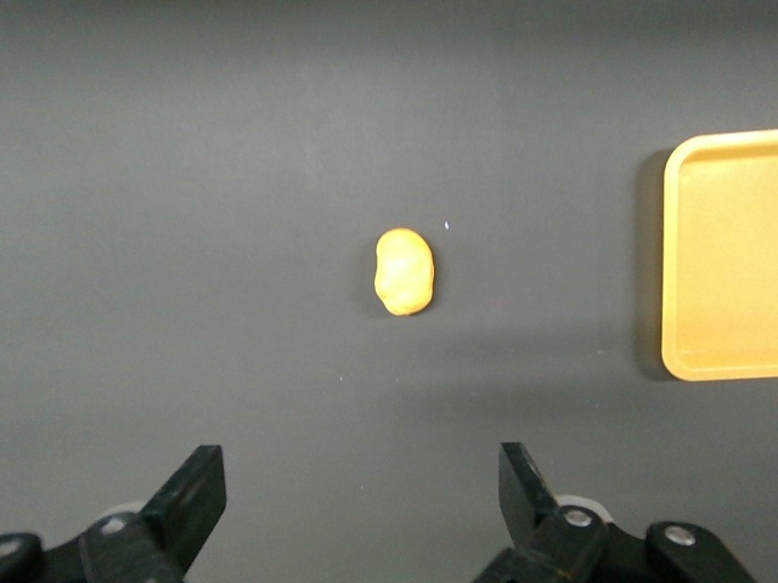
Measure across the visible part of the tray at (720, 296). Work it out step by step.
Physical size ≈ 26.0 cm
Opposite edges: (720, 135), (720, 378)
Apparent size = 378 - 135 = 243 px
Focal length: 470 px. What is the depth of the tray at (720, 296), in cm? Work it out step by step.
Distance = focal length × physical size / apparent size = 470 × 26.0 / 243 = 50.3 cm
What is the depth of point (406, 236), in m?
0.509
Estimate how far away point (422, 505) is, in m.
0.592
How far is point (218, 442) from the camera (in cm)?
59.2
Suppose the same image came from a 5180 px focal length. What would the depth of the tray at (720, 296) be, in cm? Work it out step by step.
Distance = focal length × physical size / apparent size = 5180 × 26.0 / 243 = 554.2 cm
